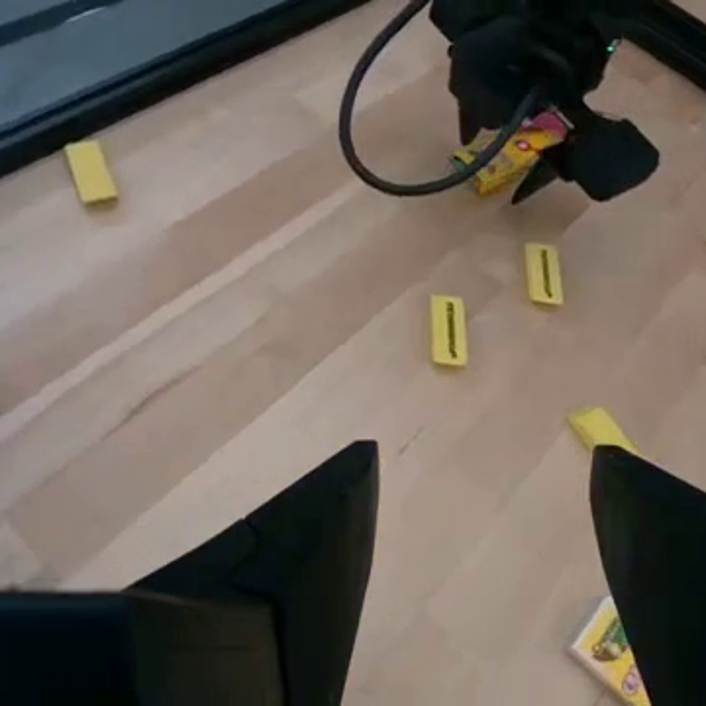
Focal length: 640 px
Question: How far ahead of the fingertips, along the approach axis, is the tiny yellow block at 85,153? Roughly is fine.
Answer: 35 cm along the approach axis.

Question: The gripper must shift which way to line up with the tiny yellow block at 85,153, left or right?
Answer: Left!

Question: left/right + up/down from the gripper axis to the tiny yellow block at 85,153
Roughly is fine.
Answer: Move 24 cm to the left and 4 cm up.

